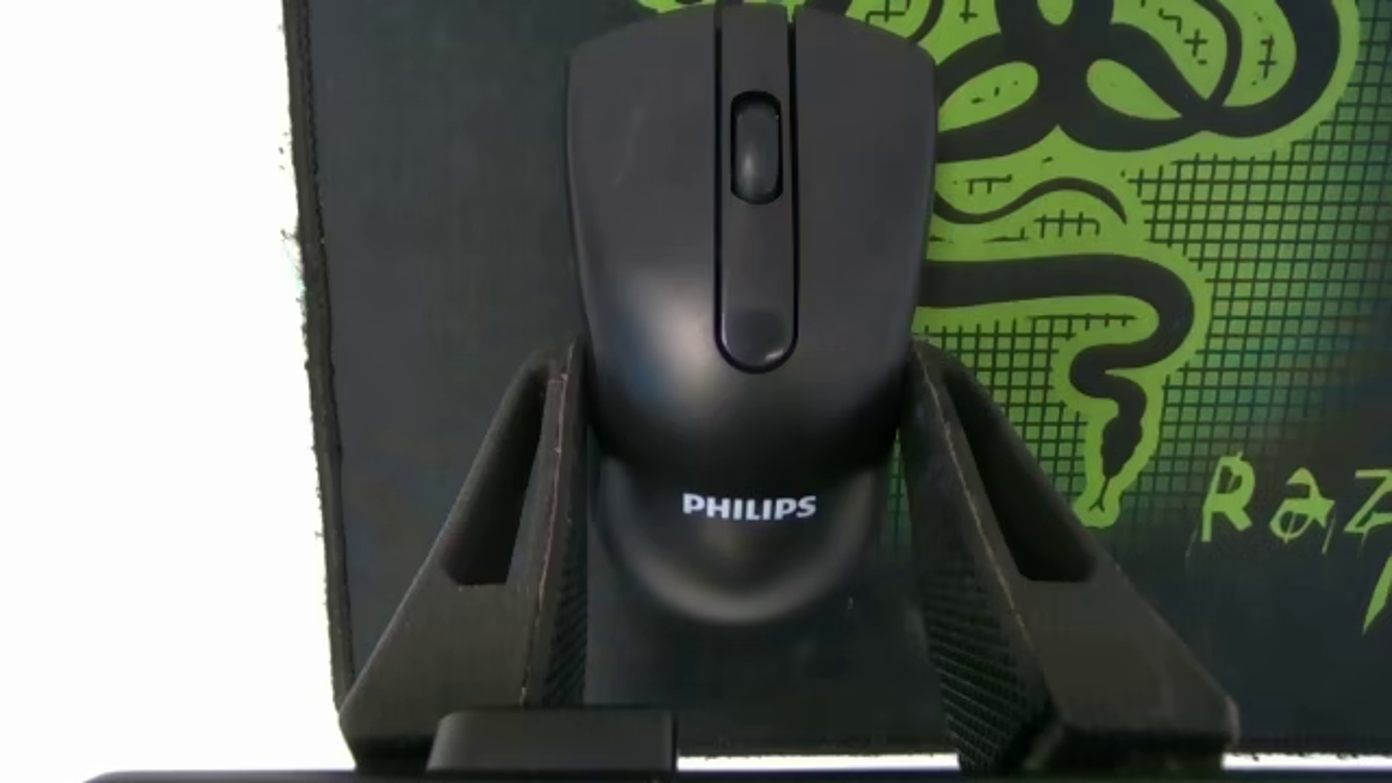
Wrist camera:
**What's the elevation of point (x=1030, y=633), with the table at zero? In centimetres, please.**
7.3cm.

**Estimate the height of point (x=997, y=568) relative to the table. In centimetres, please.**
6.5cm.

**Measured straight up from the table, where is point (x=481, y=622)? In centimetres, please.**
6.9cm.

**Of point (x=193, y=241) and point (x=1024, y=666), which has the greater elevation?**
Point (x=1024, y=666).

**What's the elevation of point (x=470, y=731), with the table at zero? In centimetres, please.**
8.2cm.

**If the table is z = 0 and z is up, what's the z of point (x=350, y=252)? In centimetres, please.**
0.0cm.

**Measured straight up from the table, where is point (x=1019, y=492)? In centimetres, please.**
5.2cm.

